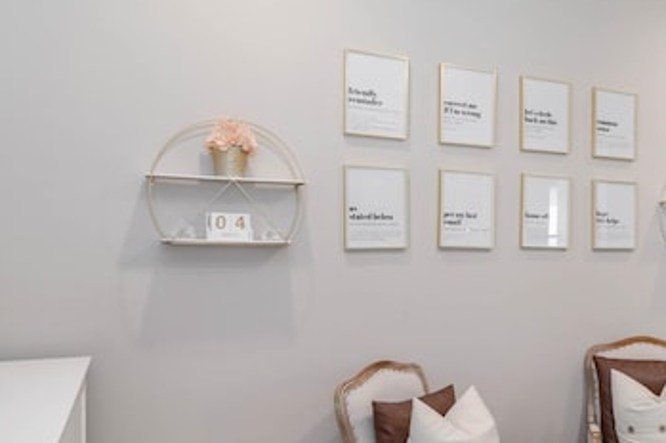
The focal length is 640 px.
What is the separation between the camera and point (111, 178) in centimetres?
242

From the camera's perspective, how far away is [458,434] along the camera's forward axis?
2153 mm

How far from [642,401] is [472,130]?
4.72 feet

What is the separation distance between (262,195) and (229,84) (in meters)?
0.43

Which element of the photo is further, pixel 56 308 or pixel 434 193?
pixel 434 193

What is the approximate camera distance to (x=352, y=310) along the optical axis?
265 cm

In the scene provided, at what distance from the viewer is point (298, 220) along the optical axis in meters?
2.59

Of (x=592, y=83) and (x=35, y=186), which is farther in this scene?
(x=592, y=83)

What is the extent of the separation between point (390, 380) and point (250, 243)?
756 mm

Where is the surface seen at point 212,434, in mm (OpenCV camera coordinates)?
(-440, 805, 2464)

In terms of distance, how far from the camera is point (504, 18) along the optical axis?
292 centimetres

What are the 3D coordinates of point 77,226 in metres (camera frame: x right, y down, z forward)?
(-0.86, 0.02, 2.38)

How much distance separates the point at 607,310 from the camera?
306 cm

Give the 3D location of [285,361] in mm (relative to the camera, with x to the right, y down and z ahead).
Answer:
(-179, 559, 2561)

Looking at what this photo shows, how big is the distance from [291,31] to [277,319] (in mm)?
1140

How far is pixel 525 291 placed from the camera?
2904mm

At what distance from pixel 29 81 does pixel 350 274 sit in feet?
4.28

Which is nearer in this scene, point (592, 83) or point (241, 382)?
point (241, 382)

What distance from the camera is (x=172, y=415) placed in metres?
2.43

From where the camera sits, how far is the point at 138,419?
7.88 feet

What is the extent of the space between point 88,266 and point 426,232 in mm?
1303
